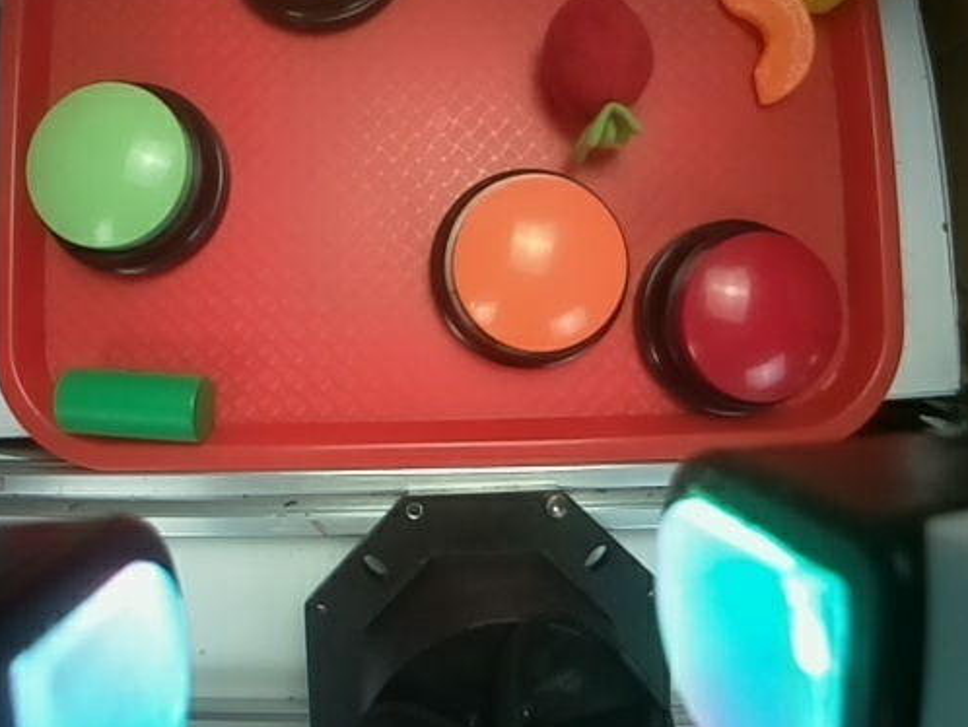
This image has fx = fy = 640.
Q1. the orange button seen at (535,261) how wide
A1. Just about 2.9 in.

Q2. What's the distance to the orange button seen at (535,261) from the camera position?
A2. It's 10.2 in away.

